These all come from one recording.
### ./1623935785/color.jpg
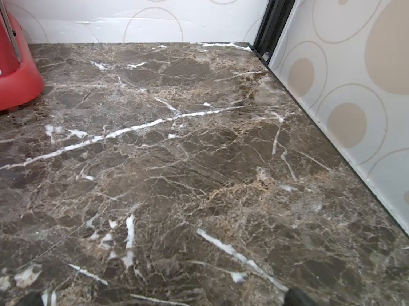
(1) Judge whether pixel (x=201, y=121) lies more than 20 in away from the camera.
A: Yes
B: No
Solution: B
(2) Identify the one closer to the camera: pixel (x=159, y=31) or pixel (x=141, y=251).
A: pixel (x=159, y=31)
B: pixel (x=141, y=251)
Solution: B
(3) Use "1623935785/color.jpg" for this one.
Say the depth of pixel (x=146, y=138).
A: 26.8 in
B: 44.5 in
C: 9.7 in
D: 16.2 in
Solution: C
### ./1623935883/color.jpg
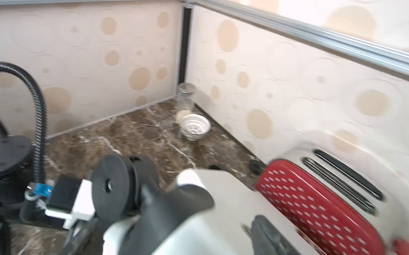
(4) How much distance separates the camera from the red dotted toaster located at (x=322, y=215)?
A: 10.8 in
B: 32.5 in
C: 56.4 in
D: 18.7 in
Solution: D
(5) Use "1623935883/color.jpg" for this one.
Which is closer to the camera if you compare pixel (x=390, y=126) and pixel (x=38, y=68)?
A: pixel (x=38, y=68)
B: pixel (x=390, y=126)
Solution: B
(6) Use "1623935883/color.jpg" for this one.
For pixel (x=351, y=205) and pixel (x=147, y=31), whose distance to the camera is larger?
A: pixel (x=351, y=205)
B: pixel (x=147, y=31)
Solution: B
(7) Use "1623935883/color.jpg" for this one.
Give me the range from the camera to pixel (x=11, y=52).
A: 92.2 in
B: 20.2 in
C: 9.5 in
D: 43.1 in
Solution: B
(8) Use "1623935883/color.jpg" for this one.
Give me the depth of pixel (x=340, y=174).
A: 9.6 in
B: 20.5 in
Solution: B
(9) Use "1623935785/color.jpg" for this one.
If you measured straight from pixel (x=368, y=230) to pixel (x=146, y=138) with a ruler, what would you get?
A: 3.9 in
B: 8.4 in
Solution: B
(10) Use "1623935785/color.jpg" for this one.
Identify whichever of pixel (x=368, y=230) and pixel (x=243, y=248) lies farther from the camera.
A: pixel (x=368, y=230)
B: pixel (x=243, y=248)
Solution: A
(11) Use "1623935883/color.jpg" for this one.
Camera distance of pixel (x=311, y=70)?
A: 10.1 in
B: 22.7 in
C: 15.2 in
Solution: B
